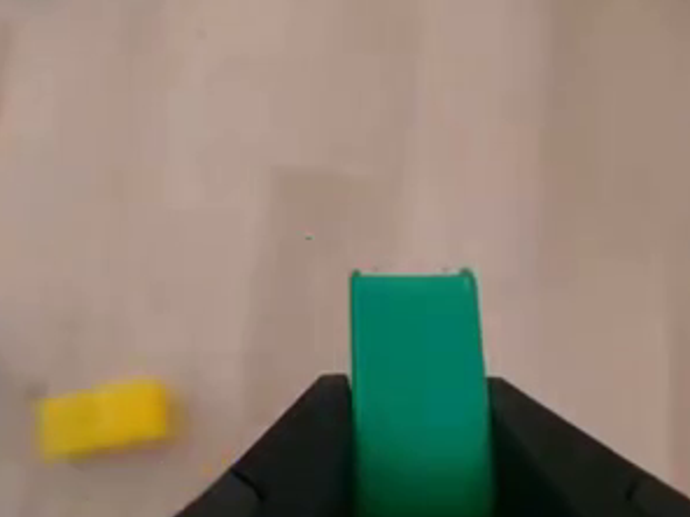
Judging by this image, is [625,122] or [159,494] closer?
[159,494]

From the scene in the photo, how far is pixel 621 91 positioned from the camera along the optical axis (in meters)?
0.276

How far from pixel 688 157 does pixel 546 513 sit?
9.13 inches

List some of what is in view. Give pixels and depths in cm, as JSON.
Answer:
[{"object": "small green stapler", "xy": [420, 408], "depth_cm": 9.1}]

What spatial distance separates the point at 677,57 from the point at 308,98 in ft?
0.452

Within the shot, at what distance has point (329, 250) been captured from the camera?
253 mm

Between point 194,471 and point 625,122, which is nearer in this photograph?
point 194,471

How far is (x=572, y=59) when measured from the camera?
27.8cm

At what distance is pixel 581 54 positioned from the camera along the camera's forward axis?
27.8 cm

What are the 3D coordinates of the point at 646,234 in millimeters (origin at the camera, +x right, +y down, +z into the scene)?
(105, -8, 262)

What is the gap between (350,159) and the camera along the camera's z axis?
261mm

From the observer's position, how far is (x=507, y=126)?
10.58 inches

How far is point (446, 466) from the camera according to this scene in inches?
3.47

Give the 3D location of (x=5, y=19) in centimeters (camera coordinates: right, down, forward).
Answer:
(-11.8, -8.3, 26.6)

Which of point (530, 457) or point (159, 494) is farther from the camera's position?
point (159, 494)

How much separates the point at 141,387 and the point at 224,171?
80mm

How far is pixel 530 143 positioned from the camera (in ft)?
0.878

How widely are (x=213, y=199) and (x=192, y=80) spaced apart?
0.044 metres
